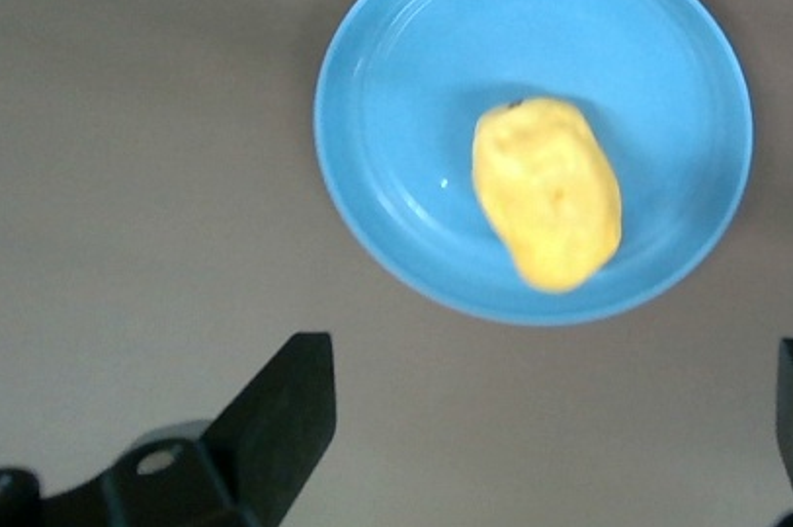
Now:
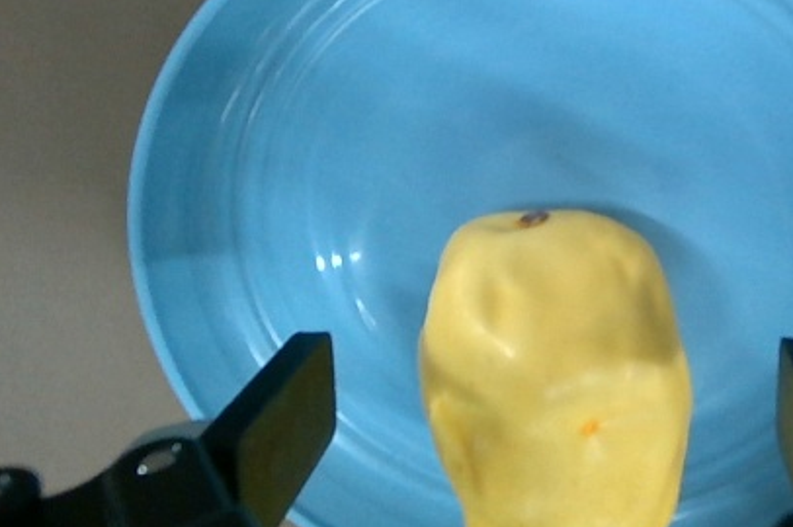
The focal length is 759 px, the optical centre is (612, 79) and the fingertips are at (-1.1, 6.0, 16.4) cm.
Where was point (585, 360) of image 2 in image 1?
[550, 163]
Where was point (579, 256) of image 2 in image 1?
[540, 117]
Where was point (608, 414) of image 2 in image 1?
[565, 186]
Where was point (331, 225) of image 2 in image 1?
[414, 117]
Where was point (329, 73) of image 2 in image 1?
[409, 38]
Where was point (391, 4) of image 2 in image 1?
[440, 0]
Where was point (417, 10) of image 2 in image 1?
[450, 1]
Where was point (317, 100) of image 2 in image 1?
[403, 53]
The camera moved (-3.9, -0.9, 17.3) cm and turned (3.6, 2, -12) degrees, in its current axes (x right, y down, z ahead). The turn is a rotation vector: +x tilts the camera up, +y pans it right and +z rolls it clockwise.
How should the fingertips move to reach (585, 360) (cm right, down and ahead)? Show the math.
Match in image 1: (550, 163)
Lens distortion: small
Without the rotation = (550, 163) rotated by (-3.6, -2, 12) degrees = (501, 194)
Shift in y = 194 - 360 = -166 px
Pixels from centre = 194 - 79 = 115 px
Depth = (focal length * move down - pixels from centre * move ahead) / shift = (759 * (-0.9) - 115 * 17.3) / (-166) = (-683.1 - 1989.5) / (-166) = -2672.6 / (-166) = 16.1 cm
Right of the camera = (x - centre x) * depth / focal length = (585 - 612) * 16.1 / 759 = -0.6 cm
Down from the camera = (y - centre y) * depth / focal length = (360 - 79) * 16.1 / 759 = 6.0 cm
From the fingertips = (right, down, depth) - fingertips = (-0.6, 6.0, 16.1) - (-1.1, 6.0, 16.4) = (0.5, 0.0, -0.3) cm
Between the fingers? yes
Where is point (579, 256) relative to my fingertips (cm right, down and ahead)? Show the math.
Match in image 1: (540, 117)
Lens distortion: small
Without the rotation = (540, 117) rotated by (-3.6, -2, 12) degrees = (502, 146)
Shift in y = 146 - 256 = -110 px
Pixels from centre = 146 - 79 = 67 px
Depth = (focal length * move down - pixels from centre * move ahead) / shift = (759 * (-0.9) - 67 * 17.3) / (-110) = (-683.1 - 1159.1) / (-110) = -1842.2 / (-110) = 16.7 cm
Right of the camera = (x - centre x) * depth / focal length = (579 - 612) * 16.7 / 759 = -0.7 cm
Down from the camera = (y - centre y) * depth / focal length = (256 - 79) * 16.7 / 759 = 3.9 cm
From the fingertips = (right, down, depth) - fingertips = (-0.7, 3.9, 16.7) - (-1.1, 6.0, 16.4) = (0.4, -2.1, 0.3) cm
Between the fingers? no
